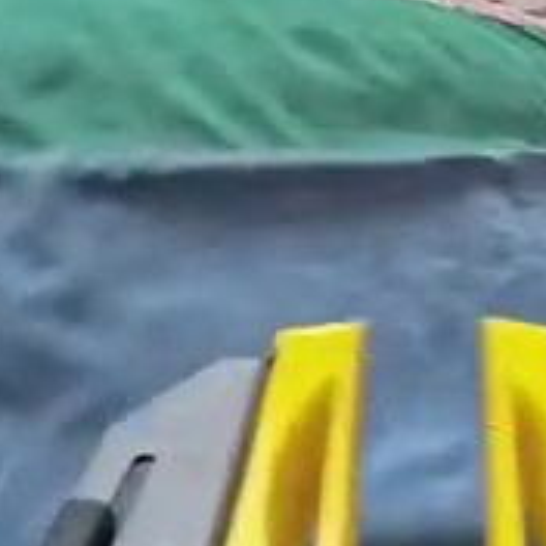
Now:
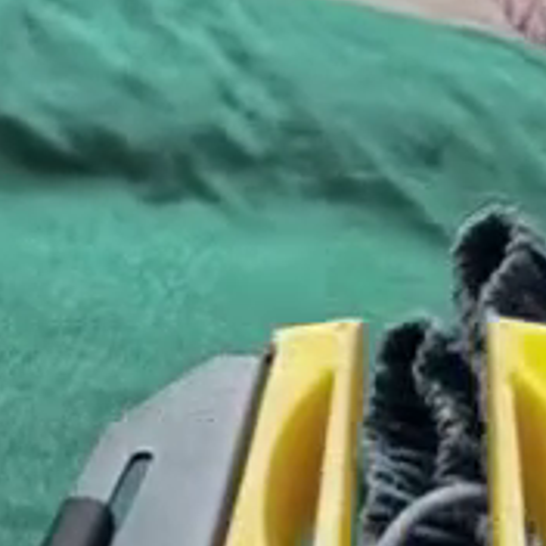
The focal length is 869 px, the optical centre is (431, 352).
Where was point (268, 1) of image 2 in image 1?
out of view
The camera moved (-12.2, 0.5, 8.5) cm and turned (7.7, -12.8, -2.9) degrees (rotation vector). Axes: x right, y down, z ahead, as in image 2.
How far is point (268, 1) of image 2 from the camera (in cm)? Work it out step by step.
Same point in image 1: out of view, so can't triangulate
Depth by eye ≈ 56.6 cm
